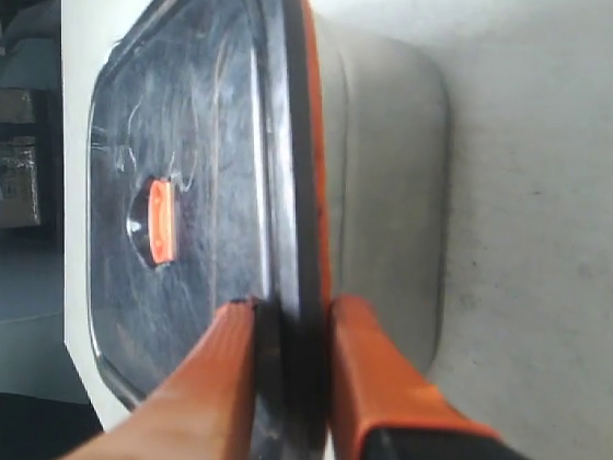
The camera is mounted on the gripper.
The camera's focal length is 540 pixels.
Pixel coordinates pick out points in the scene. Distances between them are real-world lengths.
Operator: Can you estimate how far point <330, 4> is from point <439, 415>?
Robot: 0.191 metres
Operator: Can you estimate how far point <381, 238> is from point <256, 203>?
Robot: 0.058 metres
Operator: Can you estimate how far point <343, 69> is from point <335, 45>?
Robot: 0.009 metres
Operator: From this vantage point, how far off is point <343, 69>?
Robot: 0.158 metres
Operator: How far does point <335, 45> lie from the point of view of this shot?
Robot: 0.160 metres
Operator: how about point <256, 203>, is it farther than 0.07 metres from the camera
Write 1 for yes and 0 for no.
Robot: 1
Operator: What's the depth of point <381, 238> in this frame?
Robot: 0.169 metres
Operator: What's the depth of point <439, 415> in this frame?
Robot: 0.071 metres
